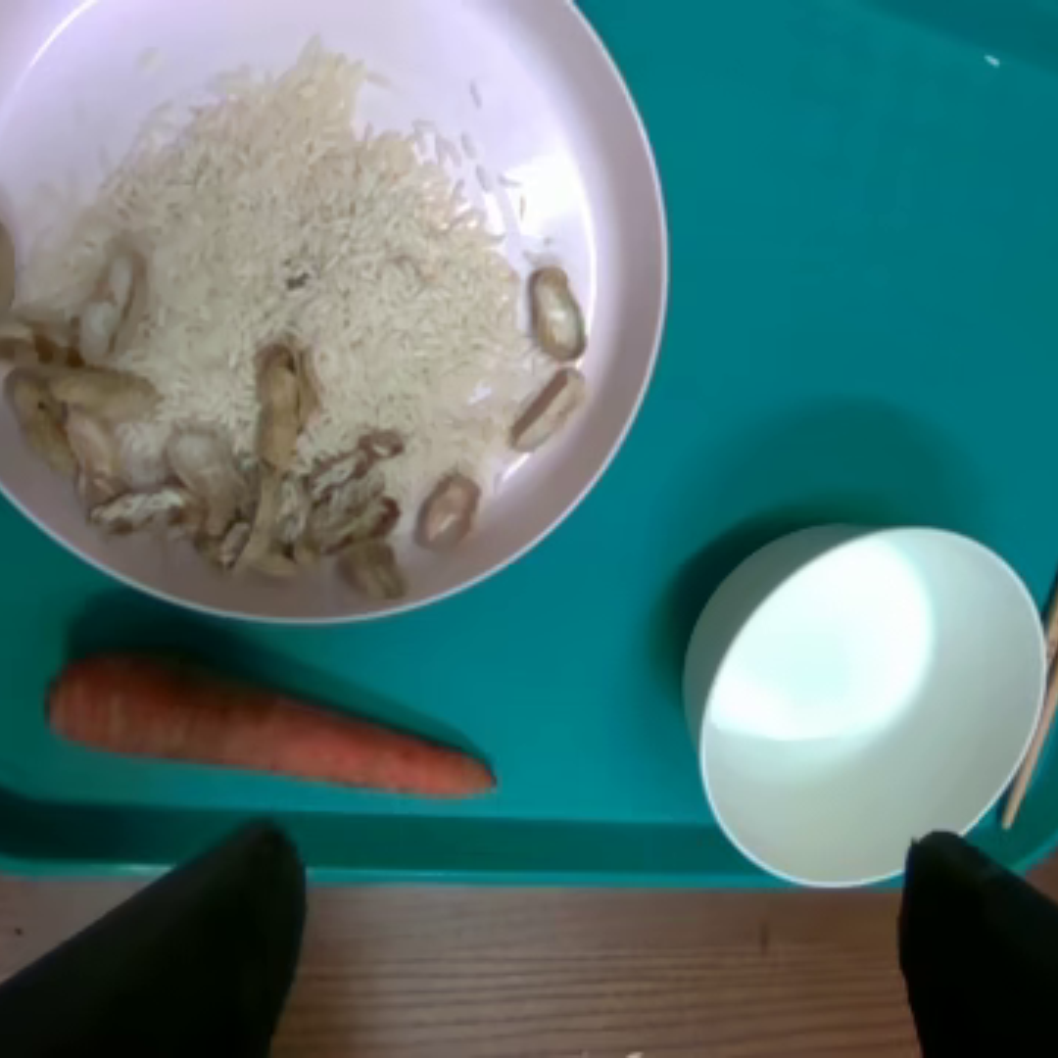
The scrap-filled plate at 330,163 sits 24.4 cm from the camera.
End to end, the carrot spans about 11.4 cm.
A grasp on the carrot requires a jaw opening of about 2.1 cm.
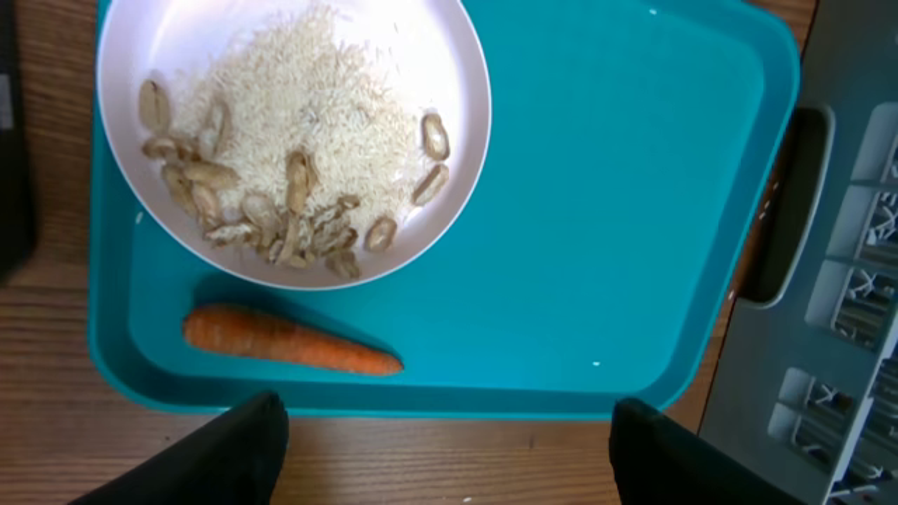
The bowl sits 21.0 cm from the camera.
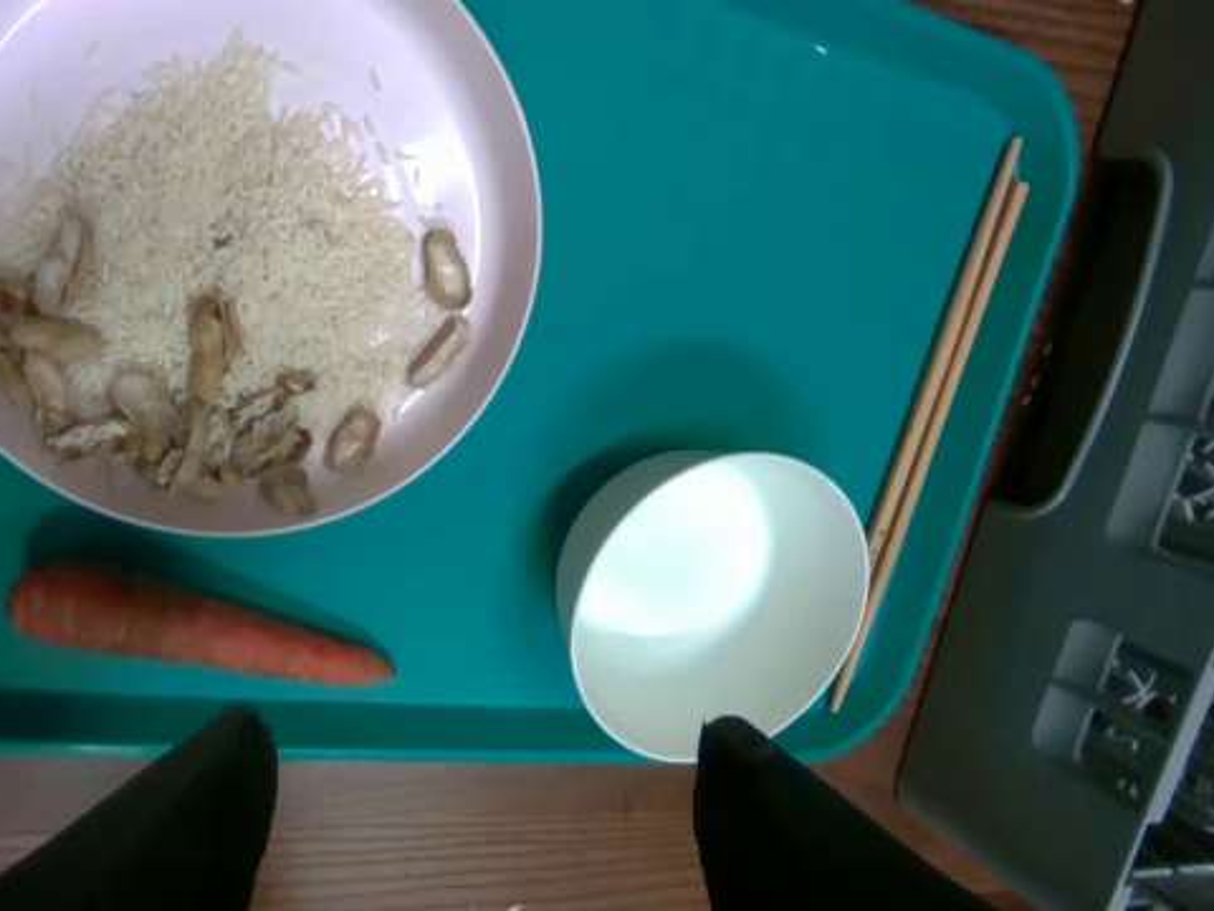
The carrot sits 24.7 cm from the camera.
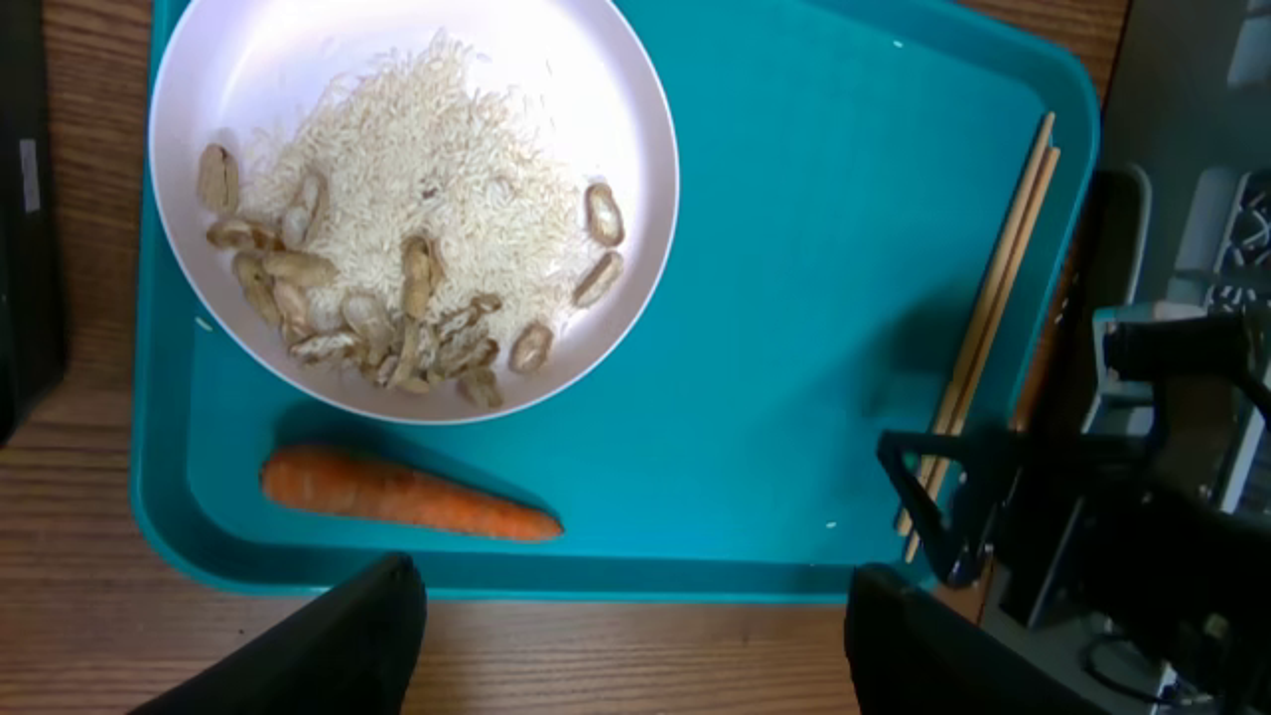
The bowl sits 22.2 cm from the camera.
